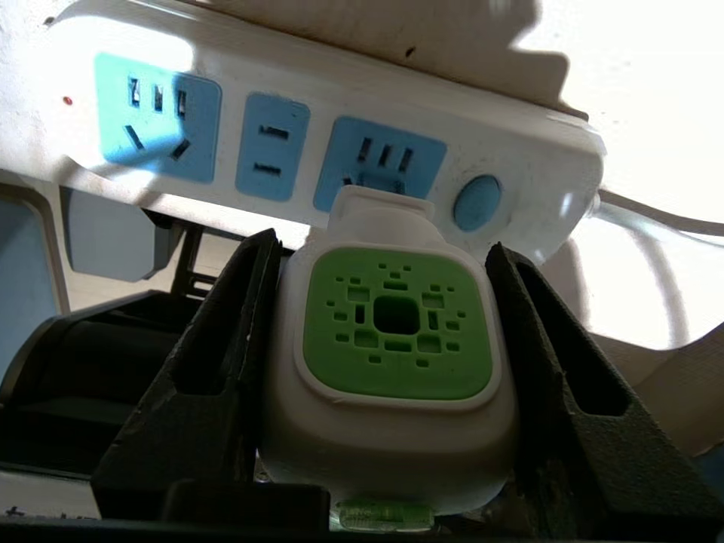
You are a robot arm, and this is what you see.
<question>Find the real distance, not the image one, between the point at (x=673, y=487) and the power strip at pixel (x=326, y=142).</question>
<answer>Roughly 11.9 cm.</answer>
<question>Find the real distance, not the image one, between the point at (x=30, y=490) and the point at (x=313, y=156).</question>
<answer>Roughly 26.9 cm.</answer>
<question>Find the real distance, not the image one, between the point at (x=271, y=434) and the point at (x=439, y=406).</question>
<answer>Roughly 2.7 cm.</answer>
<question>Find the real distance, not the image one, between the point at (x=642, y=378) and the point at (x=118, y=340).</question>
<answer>Roughly 133.8 cm.</answer>
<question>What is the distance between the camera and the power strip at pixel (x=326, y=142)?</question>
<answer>It's roughly 14.8 cm from the lens.</answer>
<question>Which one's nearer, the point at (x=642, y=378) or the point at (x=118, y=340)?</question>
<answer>That would be the point at (x=118, y=340).</answer>
